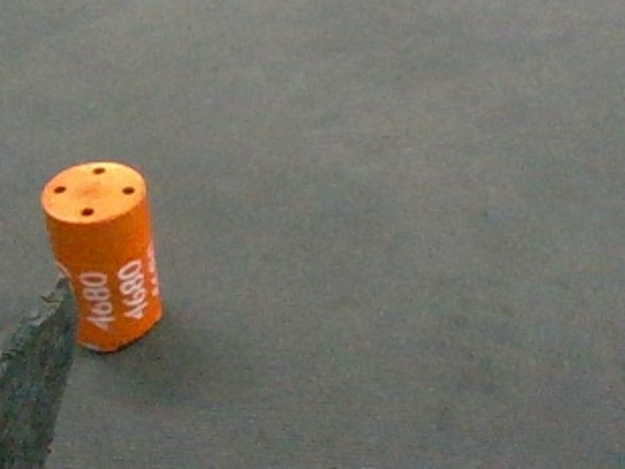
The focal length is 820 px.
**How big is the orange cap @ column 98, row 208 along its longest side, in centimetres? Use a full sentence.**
End to end, the orange cap @ column 98, row 208 spans about 8.6 centimetres.

